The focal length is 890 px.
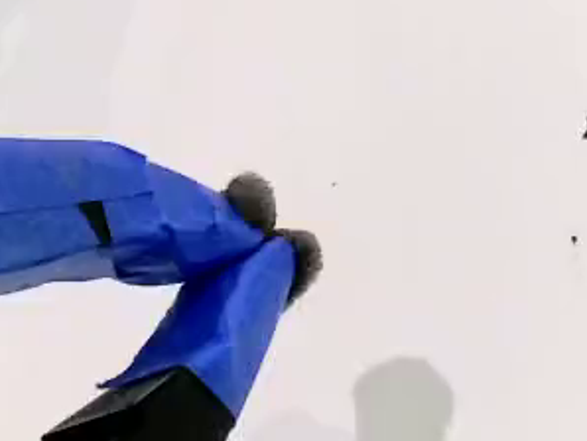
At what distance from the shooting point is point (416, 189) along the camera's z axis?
0.630 feet

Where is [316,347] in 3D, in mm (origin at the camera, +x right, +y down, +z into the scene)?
(5, 27, 193)

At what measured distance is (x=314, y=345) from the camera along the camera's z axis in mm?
194

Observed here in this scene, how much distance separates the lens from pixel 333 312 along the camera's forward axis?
193mm

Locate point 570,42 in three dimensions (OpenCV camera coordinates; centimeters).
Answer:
(5.8, -3.7, 18.2)

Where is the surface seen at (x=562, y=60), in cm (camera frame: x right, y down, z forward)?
(5.6, -3.3, 18.1)

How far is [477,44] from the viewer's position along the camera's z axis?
0.20m

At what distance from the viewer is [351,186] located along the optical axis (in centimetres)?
20.3

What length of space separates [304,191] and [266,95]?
36 millimetres

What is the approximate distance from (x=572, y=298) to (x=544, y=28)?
62 millimetres

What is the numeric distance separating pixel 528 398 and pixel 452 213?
0.04 metres

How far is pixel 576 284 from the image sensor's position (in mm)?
161

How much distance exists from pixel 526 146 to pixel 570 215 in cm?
1.9

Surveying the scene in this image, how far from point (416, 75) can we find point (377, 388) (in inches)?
2.87

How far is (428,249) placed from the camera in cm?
18.4

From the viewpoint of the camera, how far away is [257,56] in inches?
9.67

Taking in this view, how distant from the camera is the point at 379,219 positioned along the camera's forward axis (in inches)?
7.67

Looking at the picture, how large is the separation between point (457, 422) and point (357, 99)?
8.3cm
